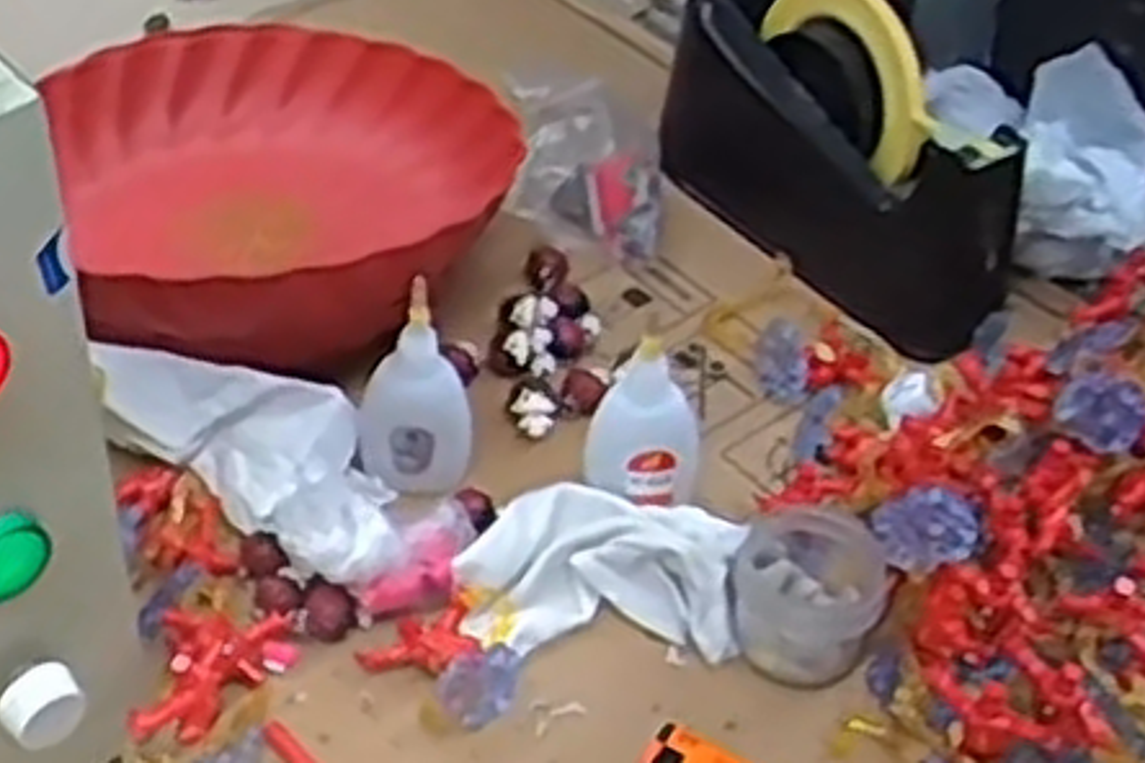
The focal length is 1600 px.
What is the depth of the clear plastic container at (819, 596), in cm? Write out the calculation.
Edge pixels: (810, 506), (810, 687)
True span ≈ 6.8 cm
Span in pixels = 687 - 506 = 181 px
Distance from the camera = focal length × true span / span in pixels = 1600 × 6.8 / 181 = 60.1 cm
